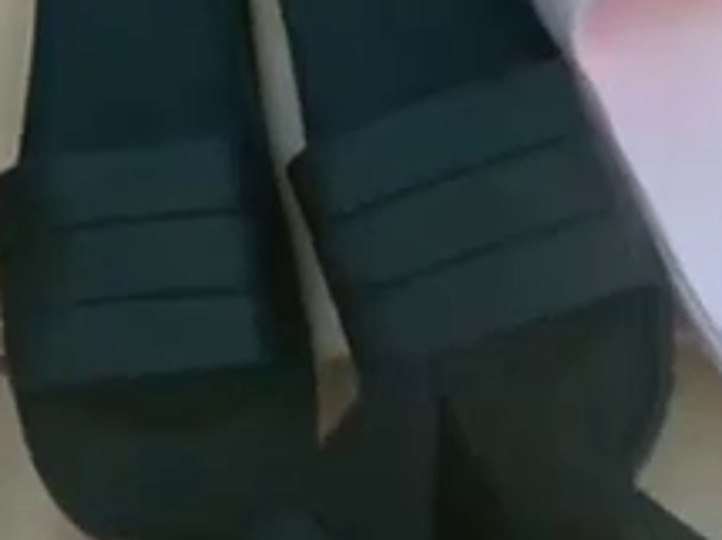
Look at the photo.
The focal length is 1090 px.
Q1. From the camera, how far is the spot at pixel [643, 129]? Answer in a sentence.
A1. The distance from the camera to the spot at pixel [643, 129] is 348 millimeters.

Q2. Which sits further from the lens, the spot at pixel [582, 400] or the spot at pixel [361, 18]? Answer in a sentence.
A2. Of the pair the spot at pixel [361, 18] and the spot at pixel [582, 400], the one farther out is the spot at pixel [361, 18].

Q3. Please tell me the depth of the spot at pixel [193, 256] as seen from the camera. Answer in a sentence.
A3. In this image, the depth of the spot at pixel [193, 256] is roughly 332 millimeters.

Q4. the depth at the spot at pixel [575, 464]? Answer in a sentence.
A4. Along the camera's viewing axis, the spot at pixel [575, 464] is 83 millimeters out.

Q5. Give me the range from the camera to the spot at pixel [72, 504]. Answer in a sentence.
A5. From the viewpoint of this photo, the spot at pixel [72, 504] is 352 millimeters away.

